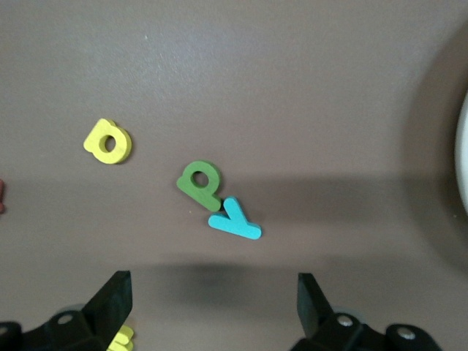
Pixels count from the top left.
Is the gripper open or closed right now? The gripper is open, with a wide gap between its two black fingers.
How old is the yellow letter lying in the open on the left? Can't tell from a photo
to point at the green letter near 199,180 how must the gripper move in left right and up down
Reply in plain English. The horizontal and vertical correction to target the green letter near 199,180 is 1.3 centimeters left and 5.4 centimeters up.
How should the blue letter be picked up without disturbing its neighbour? Grip its free end, lift straight up
